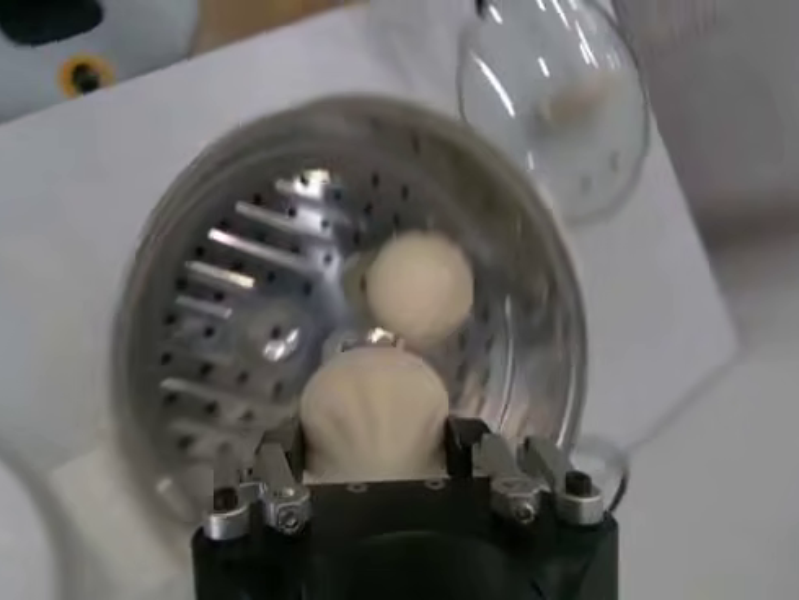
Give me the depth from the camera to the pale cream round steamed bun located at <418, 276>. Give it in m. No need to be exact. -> 0.36
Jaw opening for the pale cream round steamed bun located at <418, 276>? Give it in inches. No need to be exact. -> 3
